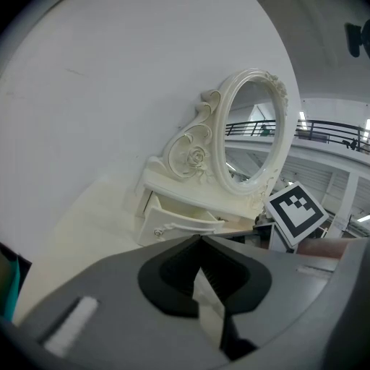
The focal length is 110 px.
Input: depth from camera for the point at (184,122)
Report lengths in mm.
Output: Approximately 329 mm.
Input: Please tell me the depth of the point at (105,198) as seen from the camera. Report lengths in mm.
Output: The depth is 309 mm.
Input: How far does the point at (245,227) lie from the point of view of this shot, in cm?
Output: Roughly 54.5 cm.
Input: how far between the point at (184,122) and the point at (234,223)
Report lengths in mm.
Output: About 549 mm, straight-line.
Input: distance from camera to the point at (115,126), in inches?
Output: That's 10.4 in.
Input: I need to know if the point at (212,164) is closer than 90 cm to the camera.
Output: yes
